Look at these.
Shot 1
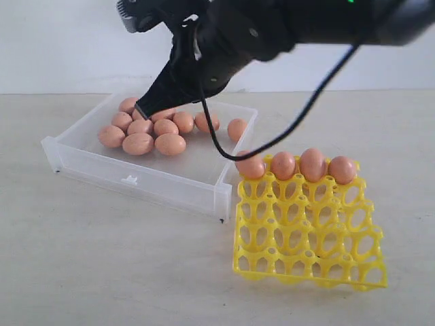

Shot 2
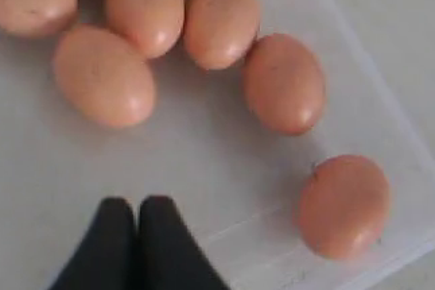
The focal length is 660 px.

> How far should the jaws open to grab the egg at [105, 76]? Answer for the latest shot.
Approximately 5.6 centimetres.
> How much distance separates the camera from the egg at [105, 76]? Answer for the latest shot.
Approximately 30.7 centimetres.
